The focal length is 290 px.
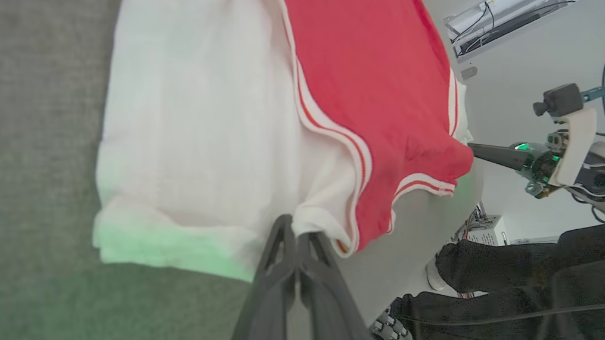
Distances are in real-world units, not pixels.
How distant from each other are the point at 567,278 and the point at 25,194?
73.1 cm

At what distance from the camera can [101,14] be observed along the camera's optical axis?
0.384 ft

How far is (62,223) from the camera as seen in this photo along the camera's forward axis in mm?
96

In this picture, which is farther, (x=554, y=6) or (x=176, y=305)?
(x=554, y=6)

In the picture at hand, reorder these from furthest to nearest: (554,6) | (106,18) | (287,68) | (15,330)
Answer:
1. (554,6)
2. (287,68)
3. (106,18)
4. (15,330)

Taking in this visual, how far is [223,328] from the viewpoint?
5.15 inches

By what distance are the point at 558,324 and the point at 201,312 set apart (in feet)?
2.078

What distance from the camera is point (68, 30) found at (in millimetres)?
107

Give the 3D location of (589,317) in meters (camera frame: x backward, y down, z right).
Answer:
(-0.457, 0.240, 0.468)

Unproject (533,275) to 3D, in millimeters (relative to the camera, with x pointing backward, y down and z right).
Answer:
(-703, 257, 563)

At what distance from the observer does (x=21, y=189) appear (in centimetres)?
8.9

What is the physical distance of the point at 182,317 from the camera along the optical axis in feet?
0.391

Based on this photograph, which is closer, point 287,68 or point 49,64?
point 49,64

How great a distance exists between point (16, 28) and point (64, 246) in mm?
77

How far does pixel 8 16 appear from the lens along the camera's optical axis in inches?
3.75

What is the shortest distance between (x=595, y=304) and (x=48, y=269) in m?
0.697

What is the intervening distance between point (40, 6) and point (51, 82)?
0.030 m

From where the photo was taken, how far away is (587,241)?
25.50 inches

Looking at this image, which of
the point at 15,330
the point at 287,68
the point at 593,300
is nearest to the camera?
the point at 15,330

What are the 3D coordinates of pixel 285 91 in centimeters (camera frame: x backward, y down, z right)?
(-16.4, -4.3, -0.9)

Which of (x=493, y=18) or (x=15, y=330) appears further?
(x=493, y=18)

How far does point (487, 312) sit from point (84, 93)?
28.87 inches

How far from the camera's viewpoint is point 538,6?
112.1cm
